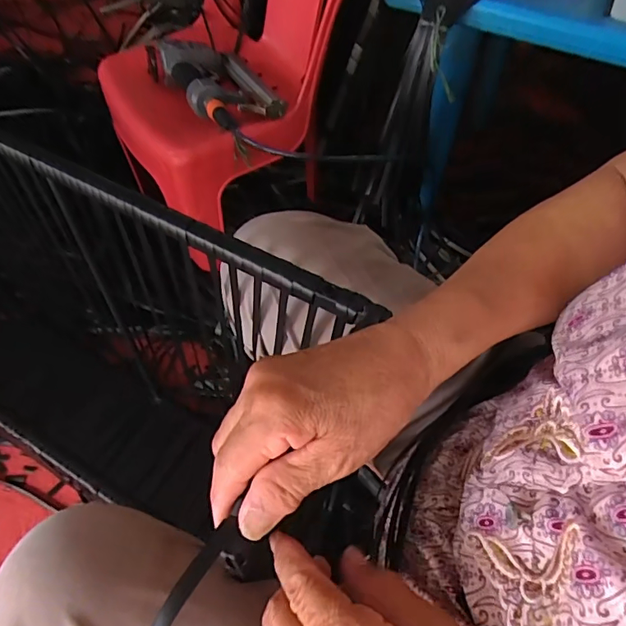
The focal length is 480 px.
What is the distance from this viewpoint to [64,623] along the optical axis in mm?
250

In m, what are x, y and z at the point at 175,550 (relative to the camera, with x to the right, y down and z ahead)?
(-0.084, 0.145, 0.290)

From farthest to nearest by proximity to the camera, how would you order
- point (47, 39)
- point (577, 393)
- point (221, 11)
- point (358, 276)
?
point (47, 39), point (221, 11), point (358, 276), point (577, 393)

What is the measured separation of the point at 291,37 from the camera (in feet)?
2.839

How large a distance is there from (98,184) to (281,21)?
0.636 meters

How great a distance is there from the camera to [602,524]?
0.183 m

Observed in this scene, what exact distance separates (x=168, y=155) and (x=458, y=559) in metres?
0.685

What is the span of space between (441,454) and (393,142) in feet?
1.870

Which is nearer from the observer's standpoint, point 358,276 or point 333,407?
point 333,407

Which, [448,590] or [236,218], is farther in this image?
[236,218]

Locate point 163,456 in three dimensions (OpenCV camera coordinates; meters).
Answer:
(-0.234, 0.225, 0.747)

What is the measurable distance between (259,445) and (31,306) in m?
0.879

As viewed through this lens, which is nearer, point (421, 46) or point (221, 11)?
point (421, 46)

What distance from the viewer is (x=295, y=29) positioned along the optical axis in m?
0.852

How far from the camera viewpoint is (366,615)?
0.202 metres

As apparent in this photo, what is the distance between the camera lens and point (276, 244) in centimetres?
41.6

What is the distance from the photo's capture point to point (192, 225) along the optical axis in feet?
1.242

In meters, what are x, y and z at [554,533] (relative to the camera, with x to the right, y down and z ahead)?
(0.104, 0.095, 0.204)

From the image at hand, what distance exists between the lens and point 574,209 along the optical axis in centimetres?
30.3

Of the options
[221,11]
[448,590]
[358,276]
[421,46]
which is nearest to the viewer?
[448,590]

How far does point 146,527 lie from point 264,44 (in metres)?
0.889

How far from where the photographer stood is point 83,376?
96.7cm

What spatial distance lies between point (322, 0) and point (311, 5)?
2.3 centimetres
